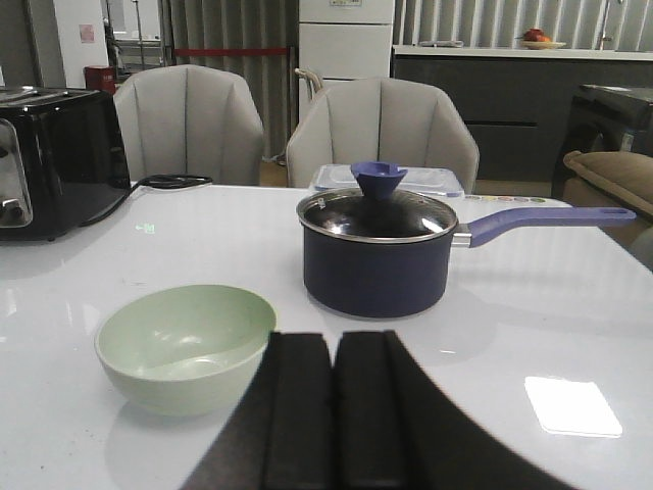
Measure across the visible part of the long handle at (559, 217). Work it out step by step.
Actual size ≈ 15.9 cm
Edges: (468, 231), (624, 208)
Size in pixels = sqrt((624 - 468)^2 + (231 - 208)^2) = 158 px
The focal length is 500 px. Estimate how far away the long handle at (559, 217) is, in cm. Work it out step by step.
Depth = focal length * actual size / size in pixels = 500 * 15.9 / 158 = 50.3 cm
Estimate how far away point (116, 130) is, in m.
0.798
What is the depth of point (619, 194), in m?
1.361
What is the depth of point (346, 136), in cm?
134.5
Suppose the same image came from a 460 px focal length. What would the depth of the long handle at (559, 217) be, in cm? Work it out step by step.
Depth = focal length * actual size / size in pixels = 460 * 15.9 / 158 = 46.3 cm
